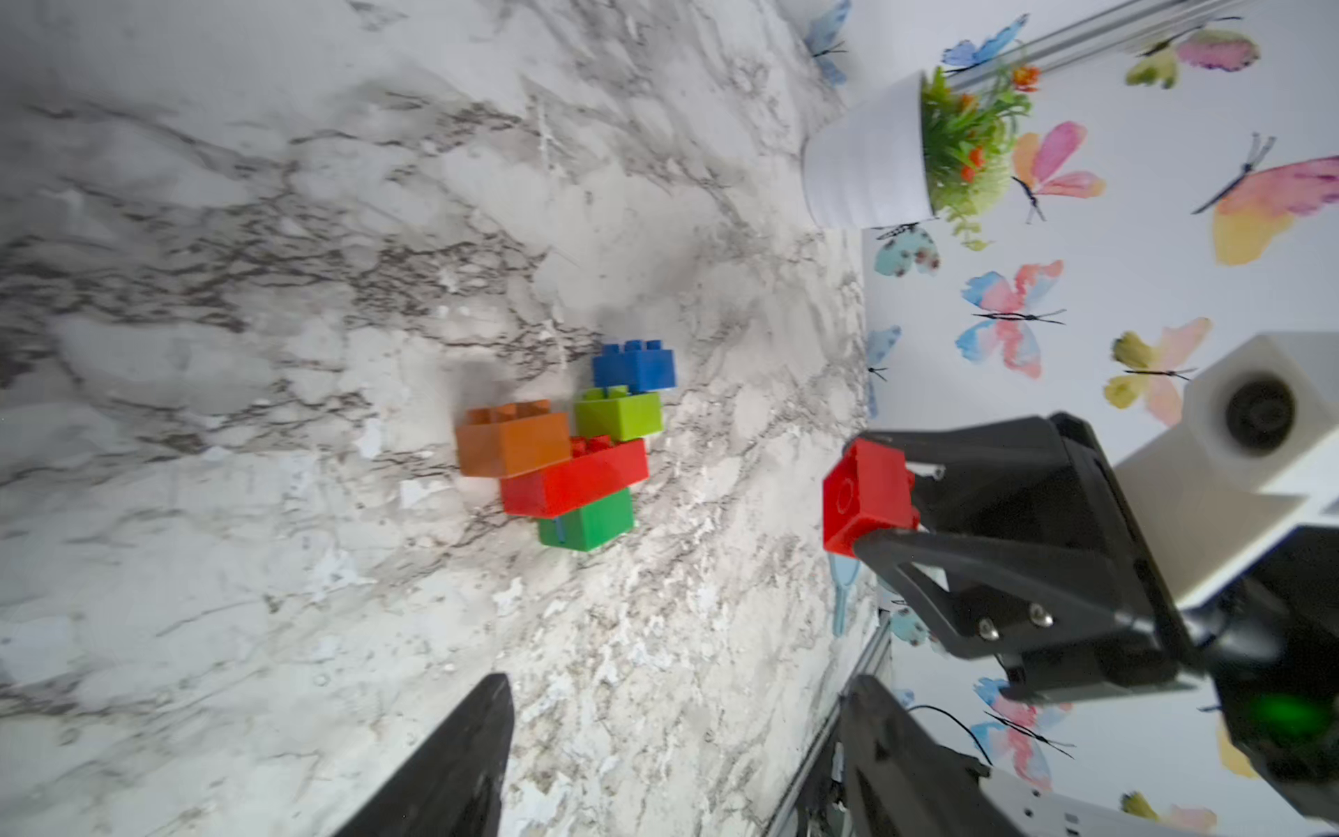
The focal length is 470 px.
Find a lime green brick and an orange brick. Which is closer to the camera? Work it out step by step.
Lime green brick: at (618, 413), depth ≈ 22.1 cm
Orange brick: at (510, 437), depth ≈ 17.3 cm
Depths: 17.3 < 22.1
Closer to the camera: orange brick
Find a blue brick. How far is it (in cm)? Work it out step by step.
Position in the image: (632, 367)
Opposite edges: (593, 372), (674, 362)
Span in the image = √((674 − 593)² + (372 − 362)²) = 82 px
Real span ≈ 4.3 cm
Depth = focal length × real span / span in the image = 470 × 4.3 / 82 = 24.6 cm
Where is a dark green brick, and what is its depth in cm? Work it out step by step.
Position in the image: (591, 517)
Opposite edges: (542, 543), (633, 511)
Span in the image = √((633 − 542)² + (543 − 511)²) = 96 px
Real span ≈ 4.4 cm
Depth = focal length × real span / span in the image = 470 × 4.4 / 96 = 21.5 cm
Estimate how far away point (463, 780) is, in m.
0.07
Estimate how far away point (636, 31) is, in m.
0.29
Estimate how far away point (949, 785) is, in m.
0.07
